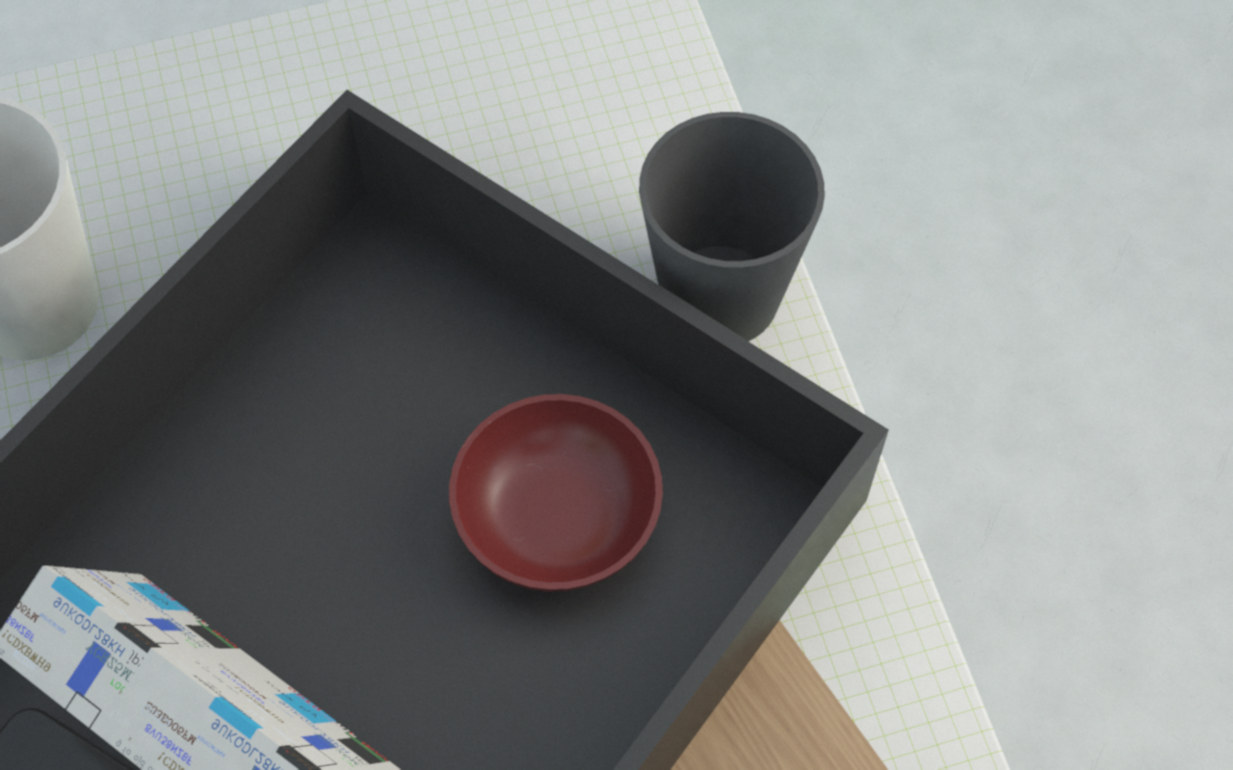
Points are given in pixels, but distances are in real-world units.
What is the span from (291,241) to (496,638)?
0.219 m

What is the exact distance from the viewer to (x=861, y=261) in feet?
6.076

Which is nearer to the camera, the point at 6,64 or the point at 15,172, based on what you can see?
the point at 15,172

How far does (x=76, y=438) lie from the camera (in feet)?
2.635

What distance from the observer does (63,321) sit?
85.1 cm

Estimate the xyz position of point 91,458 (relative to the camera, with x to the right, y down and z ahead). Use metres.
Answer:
(-0.238, 0.033, 0.824)

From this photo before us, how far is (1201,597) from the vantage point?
1.686 meters

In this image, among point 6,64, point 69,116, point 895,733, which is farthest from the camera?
point 6,64

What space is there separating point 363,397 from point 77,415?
0.133m

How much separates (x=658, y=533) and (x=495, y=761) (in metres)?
0.127

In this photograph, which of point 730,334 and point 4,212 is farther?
point 4,212

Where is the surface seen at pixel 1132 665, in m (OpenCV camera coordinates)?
(0.470, 0.256, 1.655)

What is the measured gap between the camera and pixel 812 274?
184.4 centimetres

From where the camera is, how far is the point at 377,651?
80.0 centimetres

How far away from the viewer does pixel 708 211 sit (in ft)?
2.868

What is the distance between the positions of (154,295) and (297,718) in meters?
0.199

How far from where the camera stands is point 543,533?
2.696 feet
